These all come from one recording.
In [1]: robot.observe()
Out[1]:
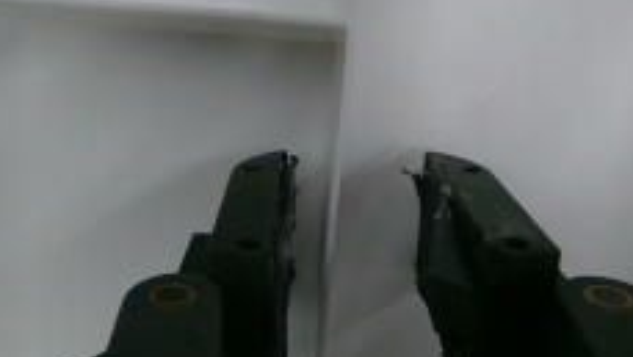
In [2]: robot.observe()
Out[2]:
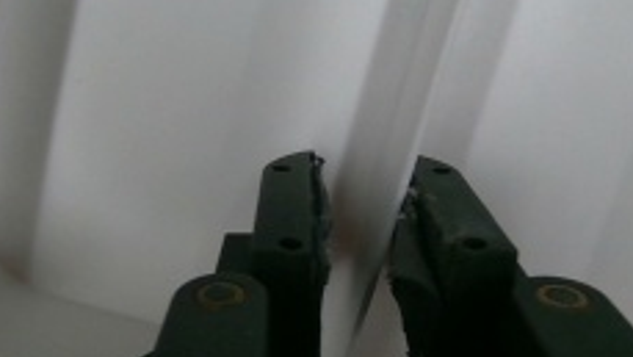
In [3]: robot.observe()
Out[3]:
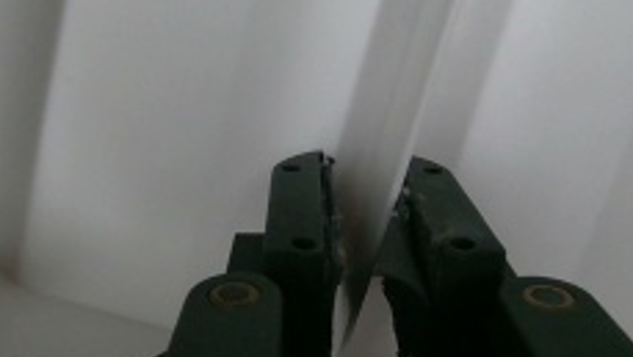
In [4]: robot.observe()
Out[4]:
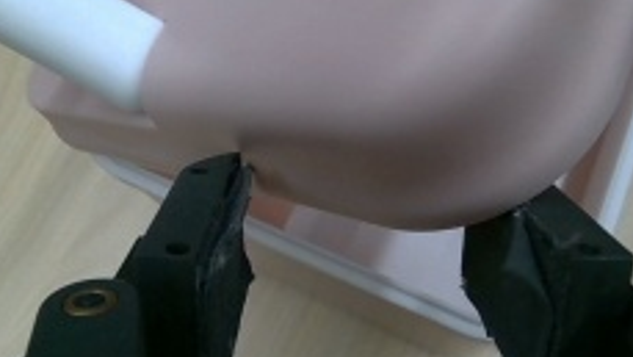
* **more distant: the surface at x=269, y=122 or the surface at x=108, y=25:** The surface at x=108, y=25
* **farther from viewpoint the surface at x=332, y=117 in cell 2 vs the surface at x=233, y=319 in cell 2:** The surface at x=332, y=117 in cell 2
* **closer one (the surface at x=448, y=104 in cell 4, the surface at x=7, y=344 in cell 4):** The surface at x=448, y=104 in cell 4
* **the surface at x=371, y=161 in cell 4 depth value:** 85 mm
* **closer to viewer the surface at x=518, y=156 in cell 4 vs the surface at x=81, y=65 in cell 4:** The surface at x=518, y=156 in cell 4
